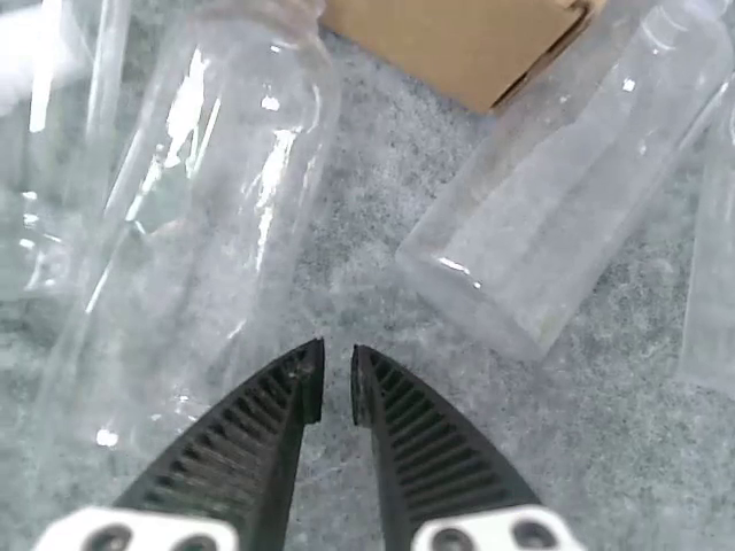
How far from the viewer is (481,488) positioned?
0.09 m

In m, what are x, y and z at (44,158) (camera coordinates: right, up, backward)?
(-0.085, 0.030, -0.132)

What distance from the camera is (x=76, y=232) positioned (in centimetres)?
13.2

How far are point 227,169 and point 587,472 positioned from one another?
5.08 inches

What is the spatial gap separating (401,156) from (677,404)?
10.7 cm

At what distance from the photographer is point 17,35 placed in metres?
0.13

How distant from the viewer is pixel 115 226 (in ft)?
0.44

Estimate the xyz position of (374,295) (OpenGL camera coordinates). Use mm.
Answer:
(-1, -5, -140)

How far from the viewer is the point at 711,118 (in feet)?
0.52

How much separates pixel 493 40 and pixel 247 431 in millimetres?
100

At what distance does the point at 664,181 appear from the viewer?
15.4 cm

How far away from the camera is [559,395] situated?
0.477 ft

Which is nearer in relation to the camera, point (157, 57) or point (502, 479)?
point (502, 479)

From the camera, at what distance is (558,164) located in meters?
0.15

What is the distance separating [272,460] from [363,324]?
0.05 metres

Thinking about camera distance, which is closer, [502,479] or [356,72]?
[502,479]

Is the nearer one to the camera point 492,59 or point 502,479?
point 502,479

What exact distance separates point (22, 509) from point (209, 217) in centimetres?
8.4

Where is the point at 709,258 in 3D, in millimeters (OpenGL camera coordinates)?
(99, 5, -155)

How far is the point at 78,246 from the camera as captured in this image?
132 millimetres

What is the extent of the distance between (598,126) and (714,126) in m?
0.04
